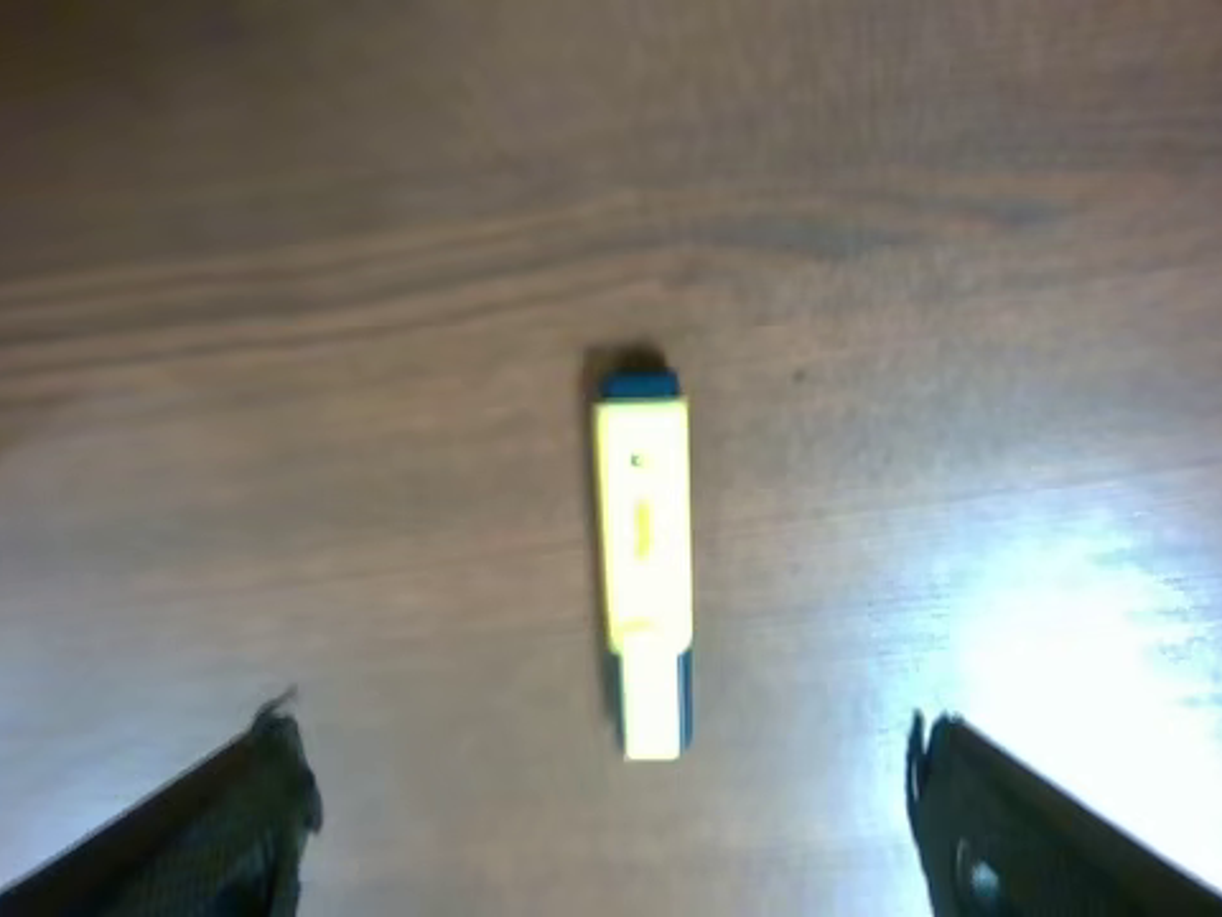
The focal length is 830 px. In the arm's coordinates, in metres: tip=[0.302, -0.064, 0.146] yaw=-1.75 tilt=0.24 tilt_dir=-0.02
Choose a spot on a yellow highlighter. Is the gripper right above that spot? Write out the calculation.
Yellow highlighter: pixel (642, 459)
Going straight down, the gripper lands at: (638, 481)
Offset right in the picture ~ 0.002 m
Offset up in the picture ~ 0.006 m
Picture right, in the arm's axes = (cos(yaw), sin(yaw)) = (cos(-1.75), sin(-1.75)) = (-0.178, -0.984)
Picture up, in the arm's axes = (-sin(yaw), cos(yaw)) = (0.984, -0.178)
Move = offset right * picture right + offset up * picture up = 0.002 * (-0.178, -0.984) + 0.006 * (0.984, -0.178) = (0.006, -0.003) m
Target = tip + move = (0.302, -0.064) + (0.006, -0.003) = (0.308, -0.067) m
Length of the move = sqrt(0.006**2 + (-0.003)**2) = 0.007 m
Lined up (within 0.02 m)? 0.007 < 0.02, so yes
